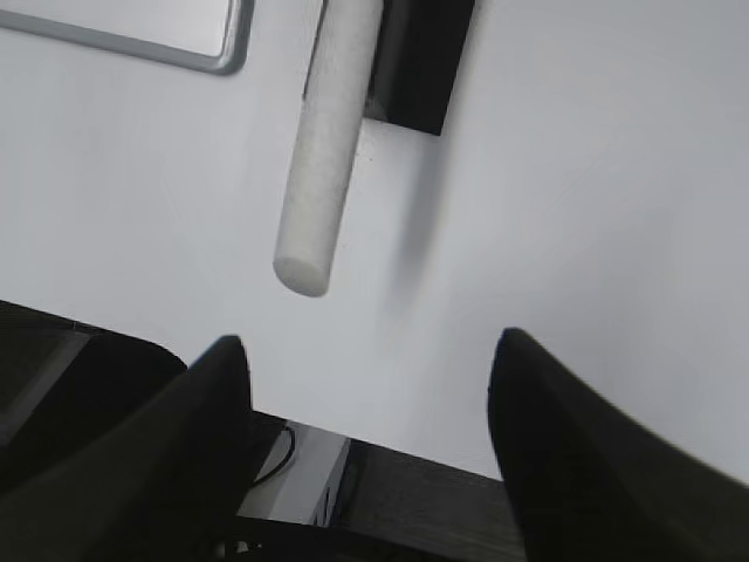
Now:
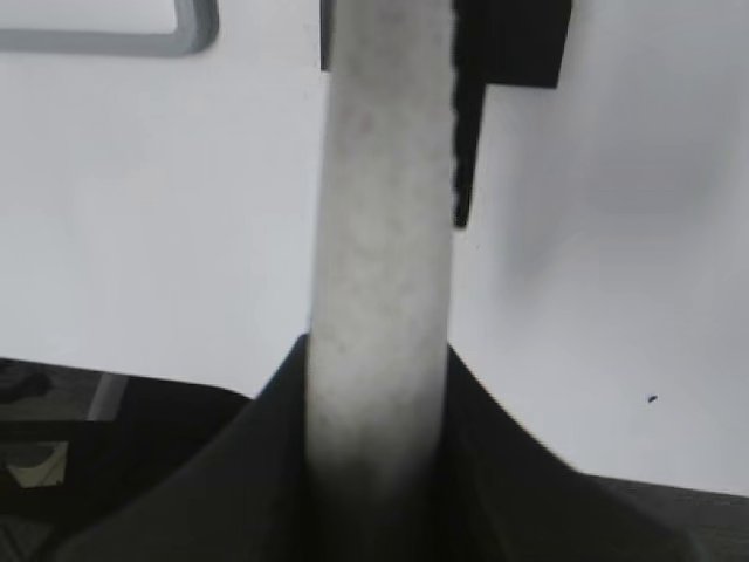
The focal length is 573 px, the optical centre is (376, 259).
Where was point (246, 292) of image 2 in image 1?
[205, 251]
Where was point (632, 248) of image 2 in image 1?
[478, 252]
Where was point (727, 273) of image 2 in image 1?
[536, 279]
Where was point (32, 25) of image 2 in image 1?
[124, 35]
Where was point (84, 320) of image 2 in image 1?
[63, 260]
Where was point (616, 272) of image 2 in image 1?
[467, 269]
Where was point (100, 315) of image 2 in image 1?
[78, 257]
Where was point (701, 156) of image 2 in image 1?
[519, 193]
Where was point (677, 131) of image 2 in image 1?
[505, 175]
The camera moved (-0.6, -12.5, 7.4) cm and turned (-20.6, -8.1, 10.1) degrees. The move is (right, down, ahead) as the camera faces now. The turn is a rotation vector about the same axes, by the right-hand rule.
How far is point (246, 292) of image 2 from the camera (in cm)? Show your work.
Same point in image 1: (205, 251)
Lens distortion: small
Corrected for the turn = (205, 251) rotated by (20.6, 8.1, -10.1) degrees = (265, 64)
Disparity in y = 64 − 292 = -228 px
Pixels from centre = 64 − 259 = -195 px
Depth = (focal length × move down − pixels from centre × move ahead) ÷ disparity = (573 × (-12.5) − (-195) × 7.4) ÷ (-228) = (-7162.5 − (-1443)) ÷ (-228) = -5719.5 ÷ (-228) = 25.1 cm
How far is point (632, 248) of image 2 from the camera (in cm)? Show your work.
Same point in image 1: (478, 252)
Lens distortion: small
Corrected for the turn = (478, 252) rotated by (20.6, 8.1, -10.1) degrees = (554, 3)
Disparity in y = 3 − 248 = -245 px
Pixels from centre = 3 − 259 = -256 px
Depth = (focal length × move down − pixels from centre × move ahead) ÷ disparity = (573 × (-12.5) − (-256) × 7.4) ÷ (-245) = (-7162.5 − (-1894.4)) ÷ (-245) = -5268.1 ÷ (-245) = 21.5 cm
